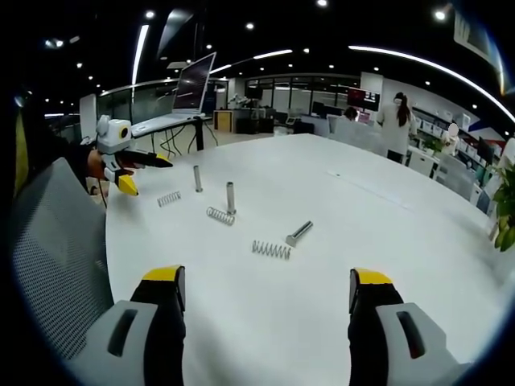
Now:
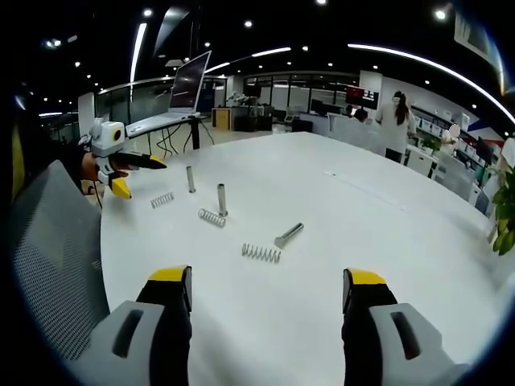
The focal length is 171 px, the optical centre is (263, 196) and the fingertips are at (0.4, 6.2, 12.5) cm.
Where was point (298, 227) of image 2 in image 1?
[307, 225]
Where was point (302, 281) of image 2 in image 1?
[312, 278]
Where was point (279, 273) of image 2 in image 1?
[287, 272]
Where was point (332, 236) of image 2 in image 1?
[339, 235]
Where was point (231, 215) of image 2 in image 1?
[239, 214]
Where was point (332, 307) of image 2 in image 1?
[339, 306]
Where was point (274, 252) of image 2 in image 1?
[284, 249]
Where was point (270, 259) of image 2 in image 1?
[280, 255]
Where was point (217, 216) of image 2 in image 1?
[226, 214]
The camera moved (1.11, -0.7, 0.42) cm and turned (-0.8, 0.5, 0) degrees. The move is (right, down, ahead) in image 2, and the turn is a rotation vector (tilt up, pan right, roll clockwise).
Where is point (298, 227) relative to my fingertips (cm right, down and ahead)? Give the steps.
In image 1: (307, 225)
Lens distortion: small
Without the rotation = (307, 225) rotated by (0.8, -0.5, 0) degrees = (305, 222)
Shift in x = 305 - 298 = 7 px, too small to triangulate
Depth by eye: about 27.0 cm
Right of the camera = (x - centre x) * depth / focal length = (298 - 263) * 27.0 / 171 = 5.5 cm
Down from the camera = (y - centre y) * depth / focal length = (227 - 196) * 27.0 / 171 = 4.9 cm
From the fingertips = (right, down, depth) - fingertips = (5.5, 4.9, 27.0) - (0.4, 6.2, 12.5) = (5.1, -1.3, 14.5) cm
Would closing now pinch that exact spot? no
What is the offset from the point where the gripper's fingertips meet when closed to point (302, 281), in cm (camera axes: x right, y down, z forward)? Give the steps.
In image 1: (312, 278)
Lens distortion: too large to triangulate
Depth by eye: about 19.2 cm
Right of the camera: about 4.9 cm
Down from the camera: about 10.6 cm
From the fingertips = (right, down, depth) - fingertips = (4.9, 10.6, 19.2) - (0.4, 6.2, 12.5) = (4.5, 4.4, 6.7) cm
Would closing now pinch that exact spot? no
